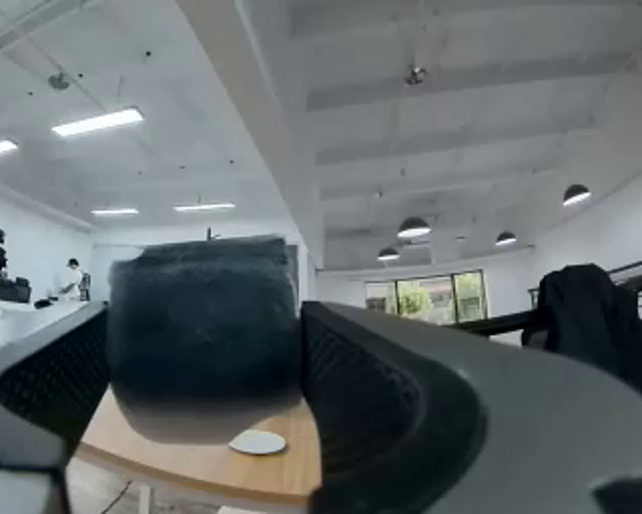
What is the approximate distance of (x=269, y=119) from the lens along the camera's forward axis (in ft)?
5.472

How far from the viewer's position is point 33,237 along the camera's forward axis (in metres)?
4.890

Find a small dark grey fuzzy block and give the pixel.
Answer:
[199,342]

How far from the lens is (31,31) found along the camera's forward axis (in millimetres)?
1415

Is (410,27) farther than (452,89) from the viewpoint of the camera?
No

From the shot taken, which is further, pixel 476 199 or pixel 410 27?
pixel 476 199

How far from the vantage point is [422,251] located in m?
8.239

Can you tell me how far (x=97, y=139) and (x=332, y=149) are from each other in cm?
405.3

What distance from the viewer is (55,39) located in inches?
69.45

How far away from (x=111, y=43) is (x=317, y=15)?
2205 mm

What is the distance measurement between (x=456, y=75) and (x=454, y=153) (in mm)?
1940

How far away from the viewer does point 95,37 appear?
193.7 cm

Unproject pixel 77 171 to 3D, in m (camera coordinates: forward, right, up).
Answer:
(4.888, -5.052, 1.554)

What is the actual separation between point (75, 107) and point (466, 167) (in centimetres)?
695.3

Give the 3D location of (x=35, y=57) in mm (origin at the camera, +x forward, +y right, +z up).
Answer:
(1892, -3123, 2128)

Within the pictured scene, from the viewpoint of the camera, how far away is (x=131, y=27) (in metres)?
1.973

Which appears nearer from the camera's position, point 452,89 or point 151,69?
point 151,69

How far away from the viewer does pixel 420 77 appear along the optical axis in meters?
2.413
